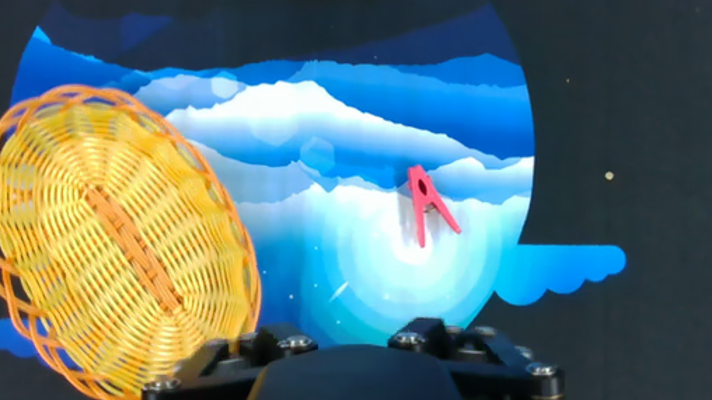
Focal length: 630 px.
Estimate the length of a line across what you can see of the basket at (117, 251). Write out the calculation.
Physical size: about 14.4 cm
Edge pixels: (7, 305), (207, 166)
Size in pixels = sqrt((207 - 7)^2 + (305 - 166)^2) = 244 px
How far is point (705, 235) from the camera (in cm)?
45.7
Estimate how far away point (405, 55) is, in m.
0.451
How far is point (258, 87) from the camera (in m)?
0.443
